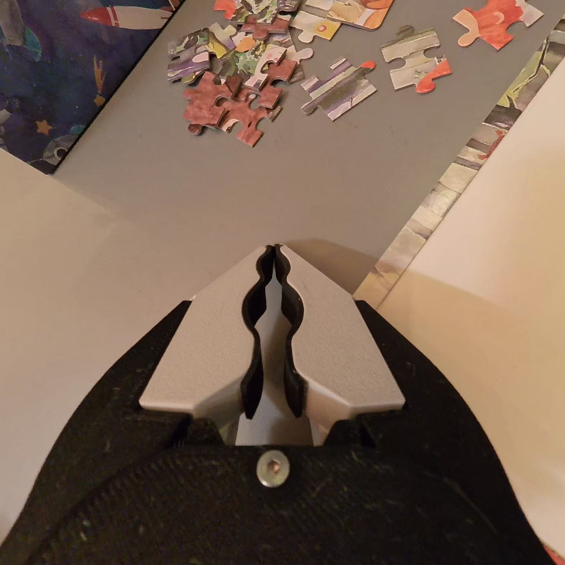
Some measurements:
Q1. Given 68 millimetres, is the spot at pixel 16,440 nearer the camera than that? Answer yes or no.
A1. no

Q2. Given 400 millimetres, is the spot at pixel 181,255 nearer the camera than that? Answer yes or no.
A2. yes

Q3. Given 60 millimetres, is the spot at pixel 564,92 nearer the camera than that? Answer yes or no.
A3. no

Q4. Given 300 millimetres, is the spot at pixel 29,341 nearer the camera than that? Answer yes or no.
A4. yes

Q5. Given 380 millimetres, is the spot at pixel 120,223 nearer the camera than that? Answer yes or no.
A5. yes

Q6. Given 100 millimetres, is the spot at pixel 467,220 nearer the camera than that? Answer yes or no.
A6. no

